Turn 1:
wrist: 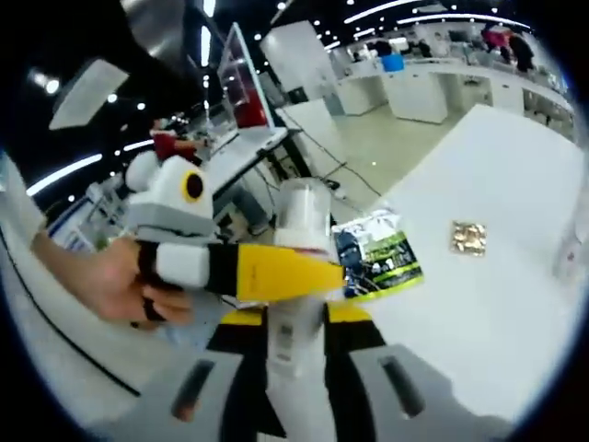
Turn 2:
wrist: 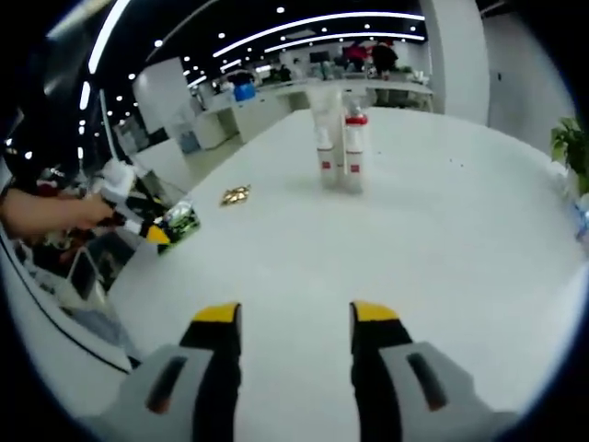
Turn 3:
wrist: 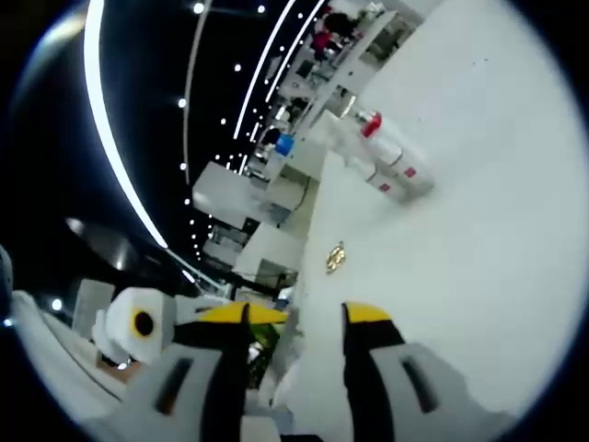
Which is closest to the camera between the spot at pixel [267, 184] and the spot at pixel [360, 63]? spot at pixel [360, 63]
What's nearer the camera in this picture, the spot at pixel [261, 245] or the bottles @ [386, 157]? bottles @ [386, 157]
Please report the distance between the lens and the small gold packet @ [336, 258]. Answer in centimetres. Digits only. 42.3
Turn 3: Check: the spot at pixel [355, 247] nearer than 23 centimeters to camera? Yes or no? no
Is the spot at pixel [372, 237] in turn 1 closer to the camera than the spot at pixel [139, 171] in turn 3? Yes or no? yes
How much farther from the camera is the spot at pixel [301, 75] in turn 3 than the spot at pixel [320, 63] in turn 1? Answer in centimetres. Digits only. 116.3
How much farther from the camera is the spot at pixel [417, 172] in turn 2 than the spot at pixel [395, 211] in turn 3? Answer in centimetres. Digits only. 4.6
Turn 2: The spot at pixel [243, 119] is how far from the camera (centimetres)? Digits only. 265.0
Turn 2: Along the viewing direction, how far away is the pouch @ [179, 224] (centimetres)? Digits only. 38.4
